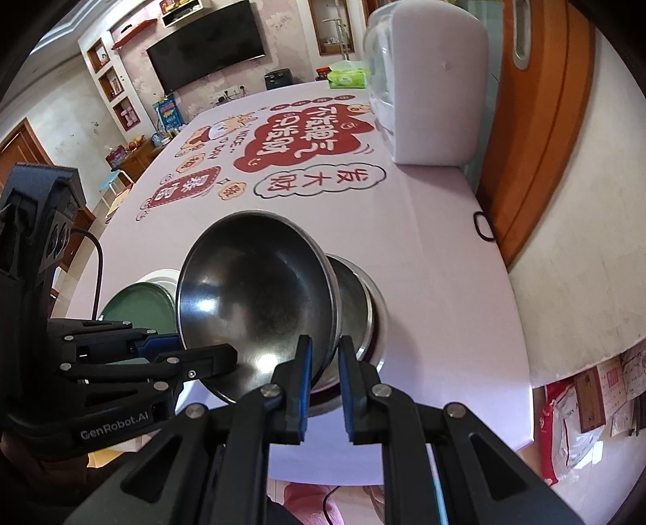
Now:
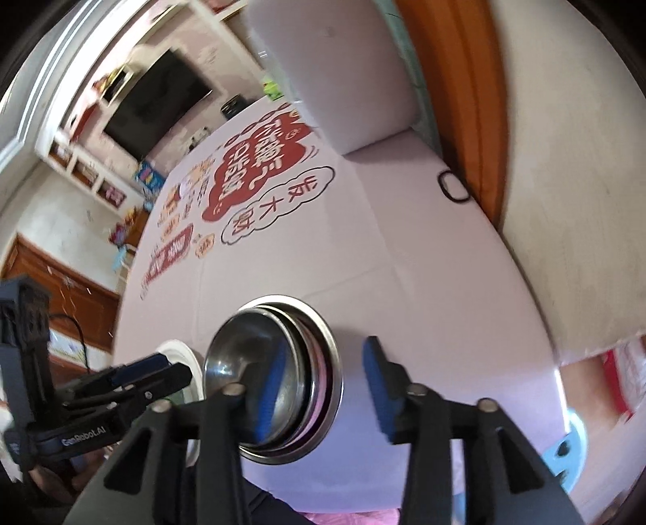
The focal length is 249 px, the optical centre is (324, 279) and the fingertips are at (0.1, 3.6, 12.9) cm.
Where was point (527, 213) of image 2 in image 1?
[537, 265]
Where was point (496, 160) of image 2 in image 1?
[529, 219]
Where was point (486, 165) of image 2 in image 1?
[518, 220]
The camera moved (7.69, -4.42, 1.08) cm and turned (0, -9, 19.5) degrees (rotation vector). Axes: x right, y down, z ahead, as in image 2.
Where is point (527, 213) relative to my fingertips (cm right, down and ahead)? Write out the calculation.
Same point in image 1: (537, 265)
Lens distortion: too large to triangulate
Estimated depth ≈ 14.6 cm
Right of the camera ≈ 16.5 cm
Down from the camera ≈ -5.3 cm
Offset = (right, down, depth) − fingertips = (16.5, -5.3, 14.6) − (0.1, 3.6, 12.9) = (16.4, -8.9, 1.7) cm
Between the fingers? no
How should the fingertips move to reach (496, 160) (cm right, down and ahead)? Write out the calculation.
Same point in image 1: (529, 219)
Lens distortion: too large to triangulate
Estimated depth ≈ 14.9 cm
Right of the camera ≈ 14.0 cm
Down from the camera ≈ -9.7 cm
Offset = (right, down, depth) − fingertips = (14.0, -9.7, 14.9) − (0.1, 3.6, 12.9) = (13.9, -13.3, 2.0) cm
Between the fingers? no
